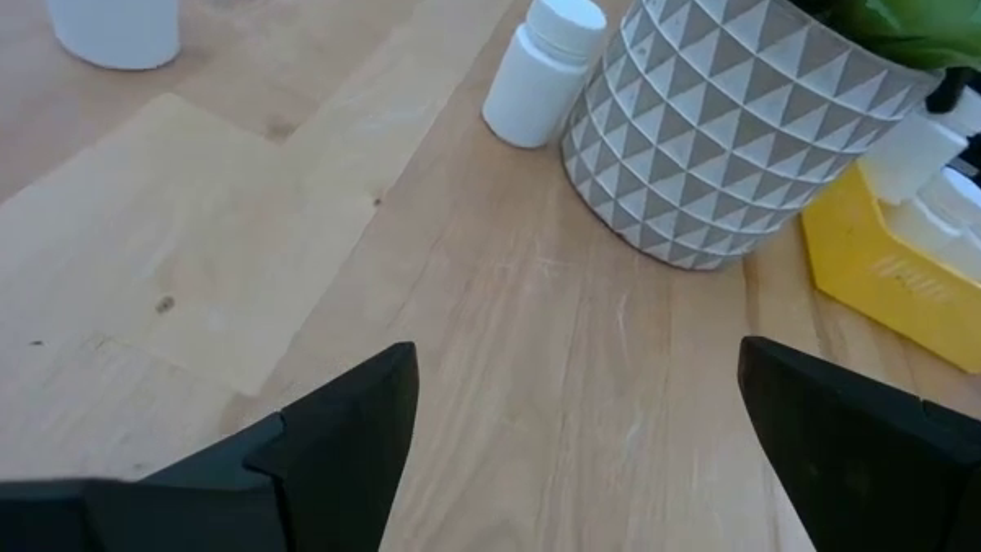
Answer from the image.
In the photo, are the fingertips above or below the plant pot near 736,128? below
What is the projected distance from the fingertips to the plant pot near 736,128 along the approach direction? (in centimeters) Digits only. 12.0
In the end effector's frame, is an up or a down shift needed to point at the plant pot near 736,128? up
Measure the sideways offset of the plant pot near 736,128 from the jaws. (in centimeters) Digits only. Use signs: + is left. -7.4
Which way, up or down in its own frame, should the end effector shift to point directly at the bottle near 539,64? up
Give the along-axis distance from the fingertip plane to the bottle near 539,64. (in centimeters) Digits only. 16.2
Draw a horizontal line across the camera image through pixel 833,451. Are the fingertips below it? no
